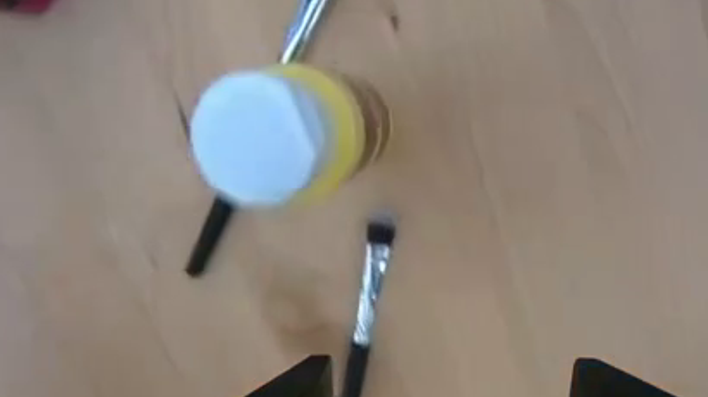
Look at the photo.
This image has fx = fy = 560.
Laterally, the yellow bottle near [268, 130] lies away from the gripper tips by 1.4 inches left.
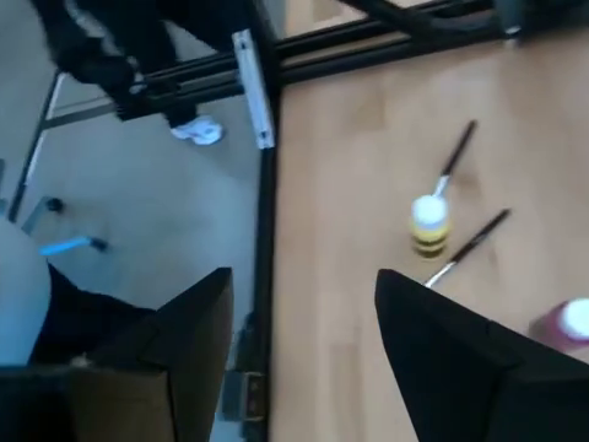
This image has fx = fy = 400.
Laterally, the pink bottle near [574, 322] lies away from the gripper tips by 7.9 inches right.
